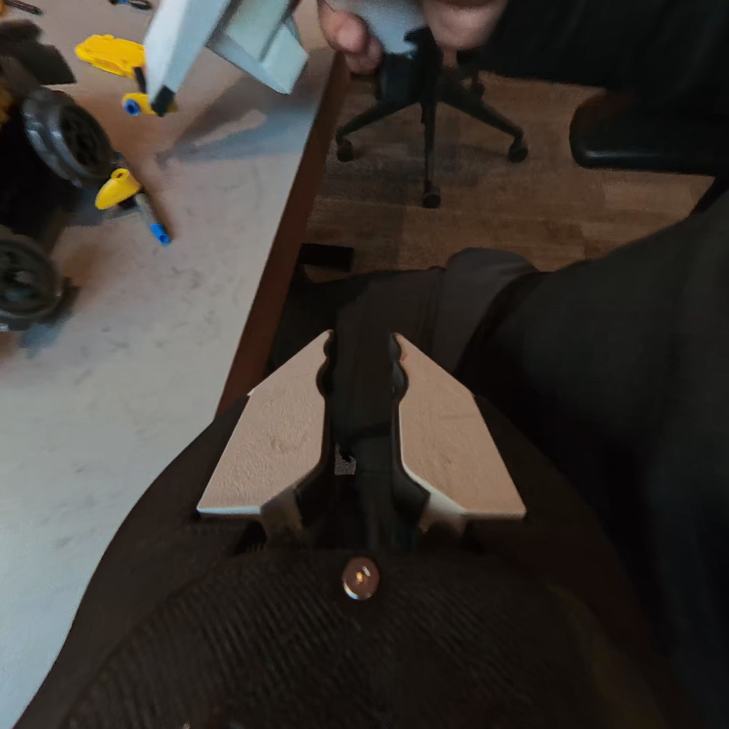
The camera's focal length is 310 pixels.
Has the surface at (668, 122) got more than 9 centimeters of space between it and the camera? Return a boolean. true
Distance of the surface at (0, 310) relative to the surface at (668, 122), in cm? 41.3 centimeters
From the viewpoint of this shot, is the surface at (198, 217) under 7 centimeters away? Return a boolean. false
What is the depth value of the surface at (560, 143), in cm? 114.4 centimeters
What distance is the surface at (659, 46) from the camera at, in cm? 17.2 centimeters
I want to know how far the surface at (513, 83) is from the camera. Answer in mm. 1282 millimeters
